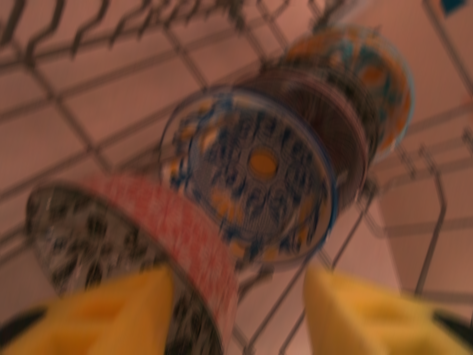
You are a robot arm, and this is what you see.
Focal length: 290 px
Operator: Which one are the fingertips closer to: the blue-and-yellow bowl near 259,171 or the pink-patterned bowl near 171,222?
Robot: the pink-patterned bowl
